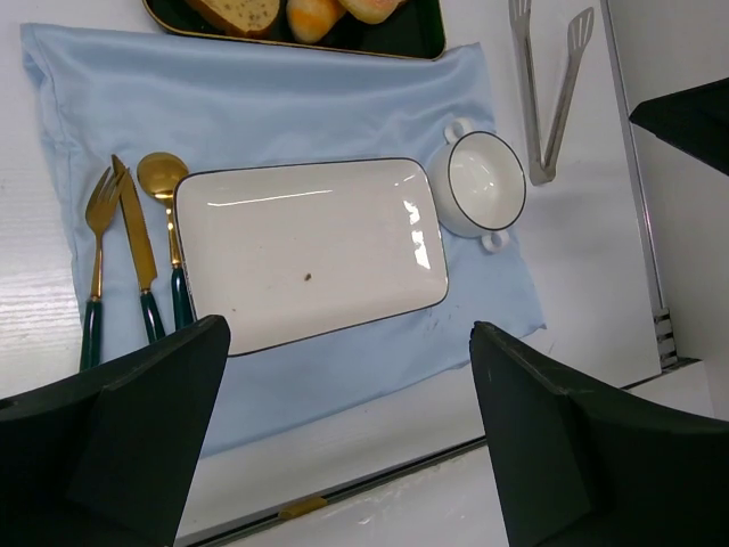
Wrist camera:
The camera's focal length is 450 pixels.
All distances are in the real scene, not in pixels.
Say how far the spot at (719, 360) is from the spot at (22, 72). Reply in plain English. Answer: approx 913 millimetres
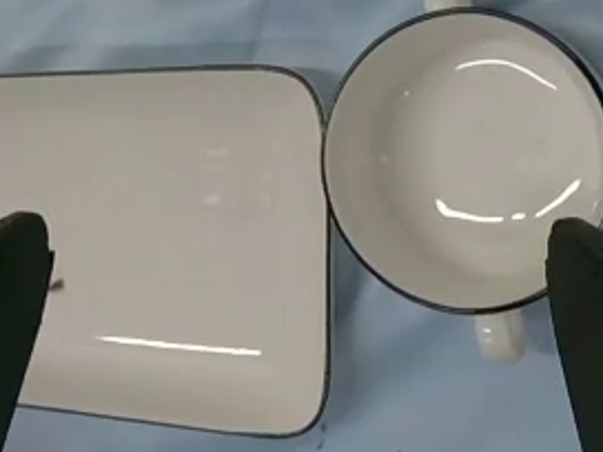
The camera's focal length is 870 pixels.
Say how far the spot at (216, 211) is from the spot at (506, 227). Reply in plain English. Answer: approx 125 millimetres
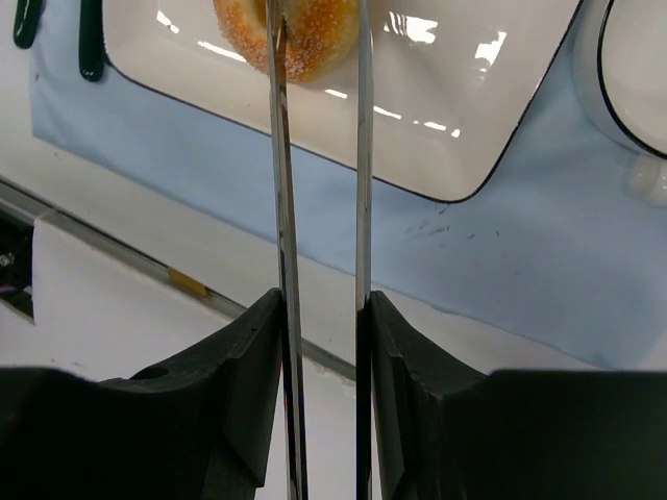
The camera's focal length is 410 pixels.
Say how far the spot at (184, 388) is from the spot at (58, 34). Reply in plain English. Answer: approx 332 millimetres
